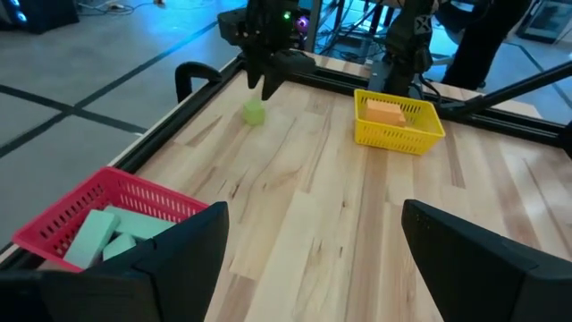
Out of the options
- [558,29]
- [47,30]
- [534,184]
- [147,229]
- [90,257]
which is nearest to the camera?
[90,257]

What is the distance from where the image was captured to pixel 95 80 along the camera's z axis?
2.096 meters

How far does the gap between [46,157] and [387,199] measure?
1769mm

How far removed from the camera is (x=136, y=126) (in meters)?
1.763

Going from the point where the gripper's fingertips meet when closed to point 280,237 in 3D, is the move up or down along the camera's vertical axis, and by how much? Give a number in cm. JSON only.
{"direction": "down", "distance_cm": 7.4}

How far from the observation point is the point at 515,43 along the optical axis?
390.0cm

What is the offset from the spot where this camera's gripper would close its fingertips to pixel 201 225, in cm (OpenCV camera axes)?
(-3.5, -0.1, -2.6)

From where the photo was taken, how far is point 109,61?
91.34 inches

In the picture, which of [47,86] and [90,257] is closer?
[90,257]

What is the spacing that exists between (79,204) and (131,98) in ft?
6.309

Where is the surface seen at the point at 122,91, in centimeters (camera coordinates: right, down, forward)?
(-117.2, -51.0, 202.9)

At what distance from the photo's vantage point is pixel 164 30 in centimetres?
288.6

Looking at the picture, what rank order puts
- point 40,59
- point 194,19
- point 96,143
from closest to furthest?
point 96,143 → point 40,59 → point 194,19

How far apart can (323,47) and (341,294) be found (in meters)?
2.602

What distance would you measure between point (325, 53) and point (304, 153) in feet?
7.692

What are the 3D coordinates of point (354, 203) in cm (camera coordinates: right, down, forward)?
(9.5, 5.7, 42.1)

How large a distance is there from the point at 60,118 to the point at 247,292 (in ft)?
6.585

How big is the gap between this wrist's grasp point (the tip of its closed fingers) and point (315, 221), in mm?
288

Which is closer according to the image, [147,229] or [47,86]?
[147,229]

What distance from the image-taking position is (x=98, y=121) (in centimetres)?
176.1

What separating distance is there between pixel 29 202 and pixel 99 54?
63.04 inches

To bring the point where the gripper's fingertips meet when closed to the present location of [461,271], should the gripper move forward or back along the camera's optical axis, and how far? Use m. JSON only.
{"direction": "back", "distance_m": 0.035}

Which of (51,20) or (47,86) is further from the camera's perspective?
(51,20)

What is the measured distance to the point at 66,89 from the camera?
6.465 feet

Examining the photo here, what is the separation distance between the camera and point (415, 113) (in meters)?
0.574

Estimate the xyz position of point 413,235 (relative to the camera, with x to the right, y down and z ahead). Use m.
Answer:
(0.042, 0.024, 0.098)

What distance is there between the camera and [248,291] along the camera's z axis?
31.2cm
